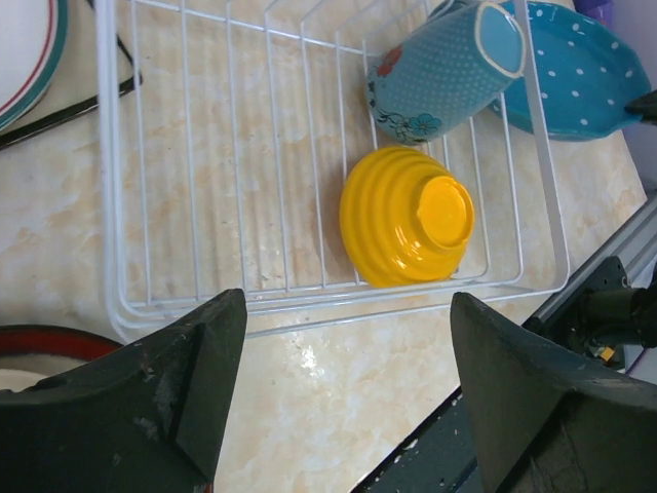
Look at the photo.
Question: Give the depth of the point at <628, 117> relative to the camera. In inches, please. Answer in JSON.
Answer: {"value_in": 16.2}

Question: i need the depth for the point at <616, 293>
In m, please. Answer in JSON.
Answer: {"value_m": 0.470}

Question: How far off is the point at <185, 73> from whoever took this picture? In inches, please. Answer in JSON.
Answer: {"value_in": 12.4}

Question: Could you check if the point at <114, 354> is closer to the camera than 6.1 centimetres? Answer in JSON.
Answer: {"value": false}

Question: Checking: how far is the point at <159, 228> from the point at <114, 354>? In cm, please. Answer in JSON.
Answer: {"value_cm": 21.8}

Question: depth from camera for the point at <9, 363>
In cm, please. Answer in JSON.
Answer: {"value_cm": 23.3}

